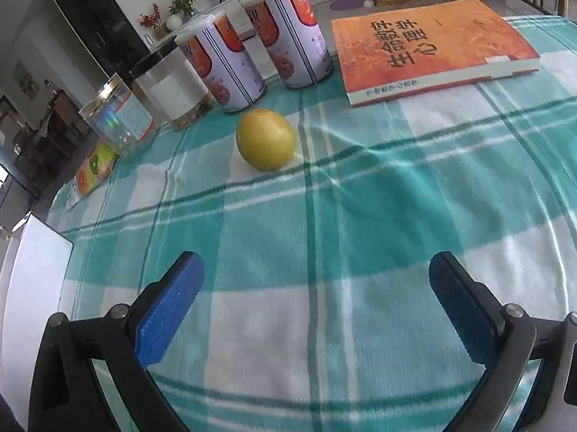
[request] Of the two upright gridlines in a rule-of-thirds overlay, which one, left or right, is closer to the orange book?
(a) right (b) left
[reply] a
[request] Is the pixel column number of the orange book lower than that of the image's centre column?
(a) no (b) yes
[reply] a
